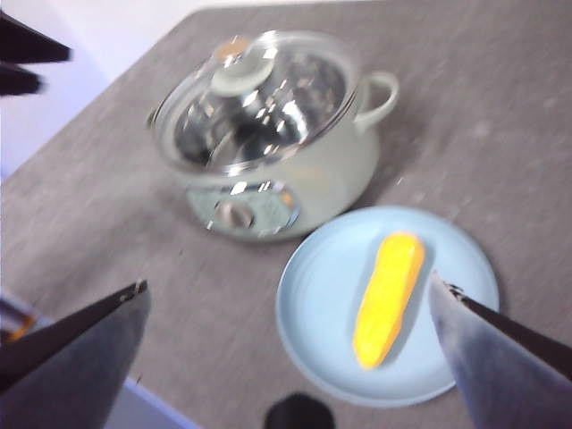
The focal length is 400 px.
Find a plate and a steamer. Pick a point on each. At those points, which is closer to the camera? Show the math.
Plate: pixel (313, 305), depth: about 41.1 cm
Steamer: pixel (269, 134), depth: about 54.2 cm
Depths: 41.1 < 54.2
Closer: plate
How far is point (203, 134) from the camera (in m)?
0.51
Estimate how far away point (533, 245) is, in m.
0.39
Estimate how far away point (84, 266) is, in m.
0.55
